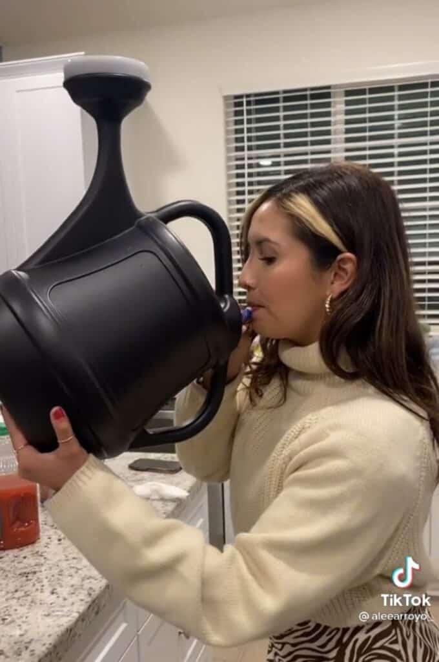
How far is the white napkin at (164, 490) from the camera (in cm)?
132.9
